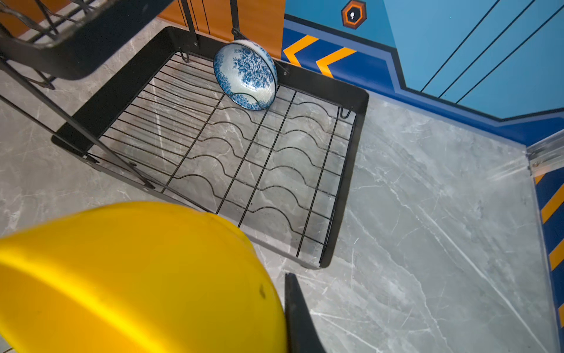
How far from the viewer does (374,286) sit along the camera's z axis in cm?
28.1

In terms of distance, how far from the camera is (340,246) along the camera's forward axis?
0.986 feet

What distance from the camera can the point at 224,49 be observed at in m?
0.322

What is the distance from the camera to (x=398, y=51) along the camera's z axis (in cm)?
38.2

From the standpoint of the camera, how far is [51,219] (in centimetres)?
29.8

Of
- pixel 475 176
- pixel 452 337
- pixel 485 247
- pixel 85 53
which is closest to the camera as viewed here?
pixel 85 53

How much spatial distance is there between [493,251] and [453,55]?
0.314 metres

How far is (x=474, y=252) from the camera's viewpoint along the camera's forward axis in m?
0.306

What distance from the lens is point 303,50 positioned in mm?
455

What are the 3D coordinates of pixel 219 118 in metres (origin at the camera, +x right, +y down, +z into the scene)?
(-0.107, -0.094, 0.383)

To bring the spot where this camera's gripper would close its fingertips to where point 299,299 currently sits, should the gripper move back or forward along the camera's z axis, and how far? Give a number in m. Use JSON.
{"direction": "back", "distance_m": 0.018}

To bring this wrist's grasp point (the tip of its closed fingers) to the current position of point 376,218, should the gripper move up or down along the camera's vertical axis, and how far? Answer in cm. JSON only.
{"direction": "down", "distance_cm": 2.2}

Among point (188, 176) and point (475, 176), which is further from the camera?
point (475, 176)

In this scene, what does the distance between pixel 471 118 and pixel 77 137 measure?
73.5 centimetres

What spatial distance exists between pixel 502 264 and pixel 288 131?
389 millimetres

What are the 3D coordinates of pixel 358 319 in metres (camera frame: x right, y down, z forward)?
(0.111, 0.186, 0.264)

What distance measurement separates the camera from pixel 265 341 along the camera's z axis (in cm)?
5.3

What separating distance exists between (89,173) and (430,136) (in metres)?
0.626

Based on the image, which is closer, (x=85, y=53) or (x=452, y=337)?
(x=85, y=53)

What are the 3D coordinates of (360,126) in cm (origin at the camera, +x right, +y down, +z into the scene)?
(13.6, -6.7, 31.6)

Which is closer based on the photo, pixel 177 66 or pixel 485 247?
pixel 485 247

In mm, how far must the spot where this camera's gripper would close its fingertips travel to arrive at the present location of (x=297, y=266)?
211

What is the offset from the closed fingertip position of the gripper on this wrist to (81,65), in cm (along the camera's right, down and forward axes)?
(-9.9, -10.1, 0.8)

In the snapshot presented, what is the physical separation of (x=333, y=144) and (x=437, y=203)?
0.646ft

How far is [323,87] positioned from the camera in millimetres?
368

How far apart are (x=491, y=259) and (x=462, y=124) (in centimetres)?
25.5

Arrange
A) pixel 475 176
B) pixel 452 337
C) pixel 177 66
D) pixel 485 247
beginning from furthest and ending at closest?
pixel 177 66
pixel 475 176
pixel 485 247
pixel 452 337
